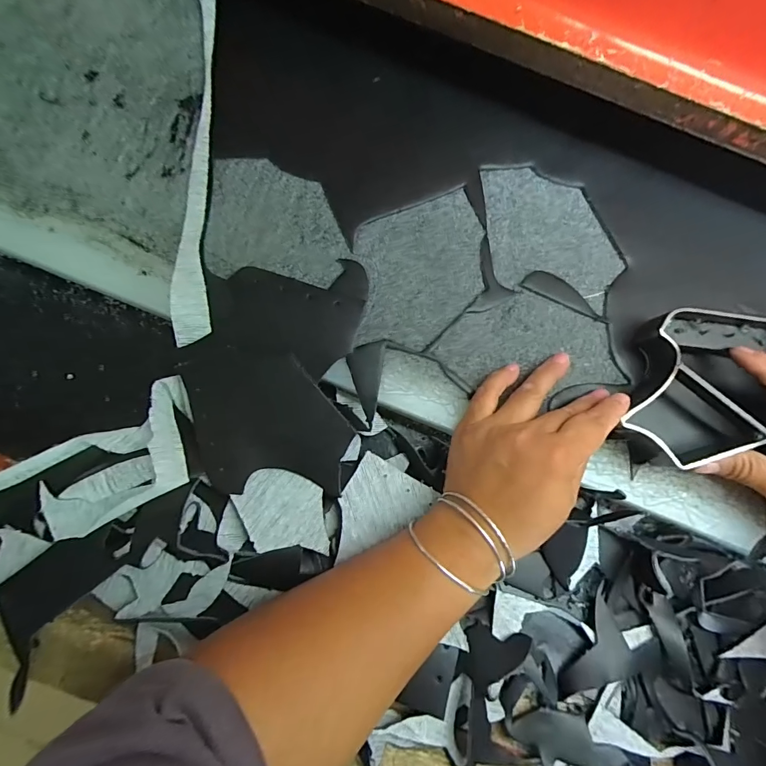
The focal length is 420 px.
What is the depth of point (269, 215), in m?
0.318
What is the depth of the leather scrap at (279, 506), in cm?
29.7
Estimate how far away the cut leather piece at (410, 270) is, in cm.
32.4
